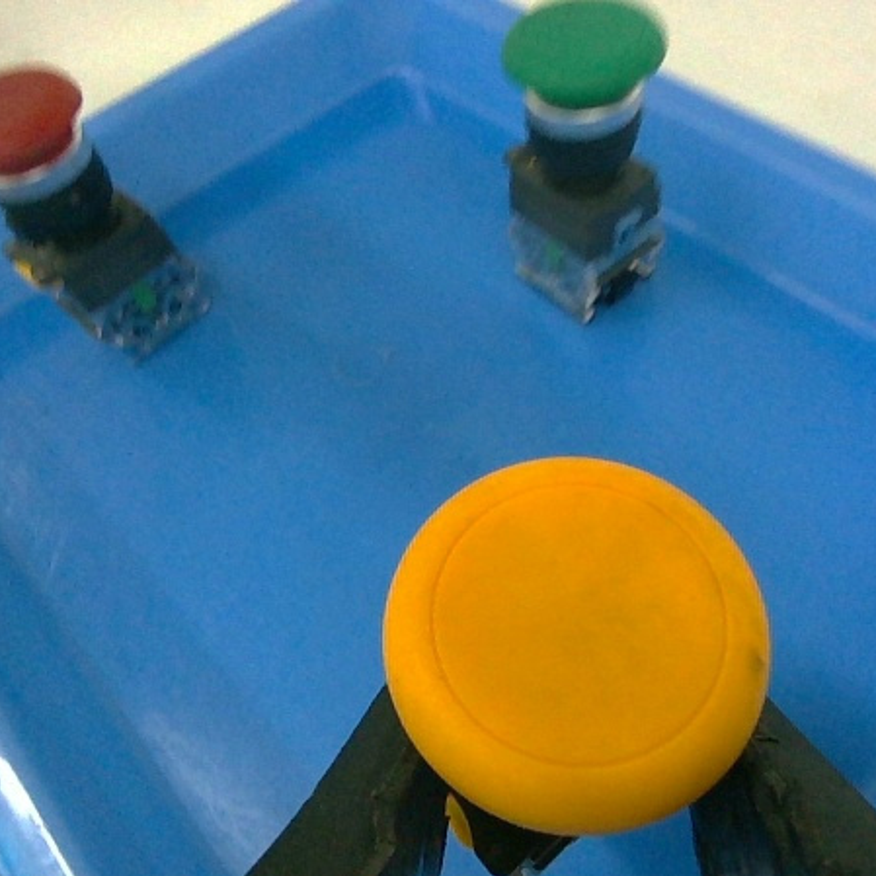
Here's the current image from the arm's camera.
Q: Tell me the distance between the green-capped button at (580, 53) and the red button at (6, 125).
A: Straight line: 13.9 centimetres.
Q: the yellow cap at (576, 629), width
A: Approximately 3.8 centimetres.
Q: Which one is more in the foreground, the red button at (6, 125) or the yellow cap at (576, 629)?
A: The yellow cap is in front.
